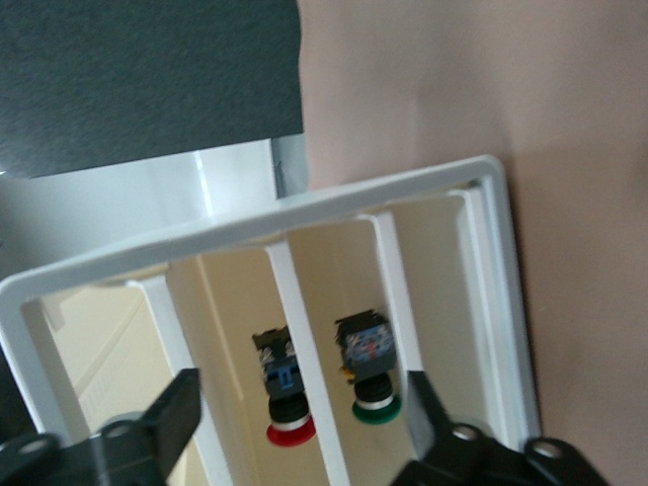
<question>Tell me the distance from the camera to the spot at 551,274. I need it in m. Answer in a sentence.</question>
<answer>Relative to the camera, the spot at 551,274 sits at a depth of 0.248 metres.</answer>
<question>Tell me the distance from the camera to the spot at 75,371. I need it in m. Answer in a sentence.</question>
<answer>Relative to the camera, the spot at 75,371 sits at a depth of 0.218 metres.</answer>
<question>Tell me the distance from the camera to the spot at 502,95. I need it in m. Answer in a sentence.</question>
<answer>Relative to the camera, the spot at 502,95 sits at a depth of 0.249 metres.</answer>
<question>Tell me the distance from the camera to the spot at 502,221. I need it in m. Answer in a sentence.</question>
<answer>Relative to the camera, the spot at 502,221 sits at a depth of 0.260 metres.</answer>
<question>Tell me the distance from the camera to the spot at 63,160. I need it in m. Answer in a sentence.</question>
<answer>Relative to the camera, the spot at 63,160 sits at a depth of 2.355 metres.</answer>
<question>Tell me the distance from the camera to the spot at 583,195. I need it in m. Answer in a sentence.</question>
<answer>Relative to the camera, the spot at 583,195 sits at a depth of 0.213 metres.</answer>
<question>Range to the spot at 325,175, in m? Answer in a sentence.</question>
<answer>The picture puts the spot at 325,175 at a depth of 0.621 metres.</answer>
